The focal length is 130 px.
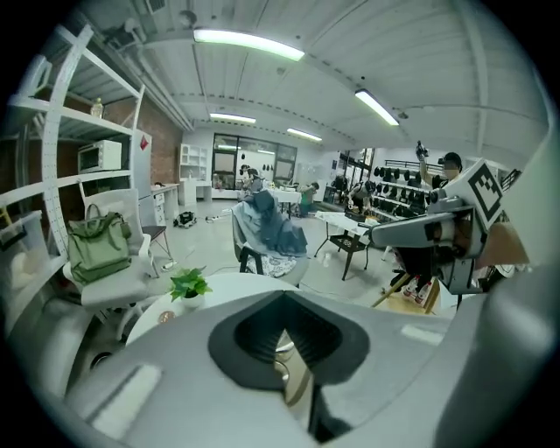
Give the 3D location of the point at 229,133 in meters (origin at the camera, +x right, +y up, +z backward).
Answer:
(-1.903, 3.349, -4.048)

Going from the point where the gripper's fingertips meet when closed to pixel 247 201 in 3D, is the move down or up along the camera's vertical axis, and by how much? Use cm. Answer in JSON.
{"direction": "up", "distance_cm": 22.2}

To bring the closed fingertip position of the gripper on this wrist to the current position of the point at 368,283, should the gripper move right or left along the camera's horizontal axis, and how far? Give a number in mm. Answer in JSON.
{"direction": "right", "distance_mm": 1040}

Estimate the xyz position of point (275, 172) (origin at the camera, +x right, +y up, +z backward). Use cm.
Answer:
(-27.5, 205.9, -493.3)

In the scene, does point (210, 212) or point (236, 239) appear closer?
point (236, 239)

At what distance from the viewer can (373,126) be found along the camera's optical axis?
101.82 inches

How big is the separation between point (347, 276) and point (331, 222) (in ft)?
2.32

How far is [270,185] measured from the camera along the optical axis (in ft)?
9.61

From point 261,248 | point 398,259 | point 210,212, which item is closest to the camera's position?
point 398,259

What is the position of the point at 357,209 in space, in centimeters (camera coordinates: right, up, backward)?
(100.2, 21.6, -162.5)

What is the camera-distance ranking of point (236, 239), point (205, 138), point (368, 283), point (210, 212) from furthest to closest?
point (205, 138)
point (210, 212)
point (368, 283)
point (236, 239)

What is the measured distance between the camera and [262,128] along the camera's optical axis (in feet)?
13.39

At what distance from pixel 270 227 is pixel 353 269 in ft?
4.54

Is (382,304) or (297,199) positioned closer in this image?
(382,304)

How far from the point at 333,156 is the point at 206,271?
232.10 inches

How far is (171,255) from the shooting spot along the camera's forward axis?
1320 mm

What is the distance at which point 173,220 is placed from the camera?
212.0cm

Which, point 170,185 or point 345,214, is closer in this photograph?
point 345,214

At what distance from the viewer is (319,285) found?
1300mm

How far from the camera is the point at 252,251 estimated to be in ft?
2.10

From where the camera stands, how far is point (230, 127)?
396.4 cm

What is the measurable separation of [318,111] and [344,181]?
3249 millimetres

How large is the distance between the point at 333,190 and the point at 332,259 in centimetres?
431.5

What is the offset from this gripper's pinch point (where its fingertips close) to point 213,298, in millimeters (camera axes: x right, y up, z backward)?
(-193, -145, -200)

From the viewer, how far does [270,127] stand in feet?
12.93

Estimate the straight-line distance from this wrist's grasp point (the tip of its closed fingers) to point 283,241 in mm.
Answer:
870

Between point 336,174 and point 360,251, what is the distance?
4.13 meters
